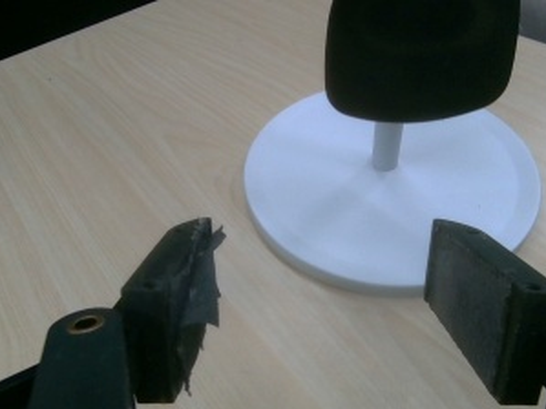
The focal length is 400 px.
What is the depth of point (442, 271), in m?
0.10
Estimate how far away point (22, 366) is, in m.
0.23
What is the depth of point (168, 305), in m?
0.07
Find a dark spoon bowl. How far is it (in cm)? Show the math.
Position in the image: (422, 55)
Endpoints: (325, 61), (512, 61)
Size in pixels = 512 - 325 = 187 px
Actual size ~ 7.9 cm
Distance from the camera = focal length * actual size / size in pixels = 400 * 7.9 / 187 = 16.9 cm
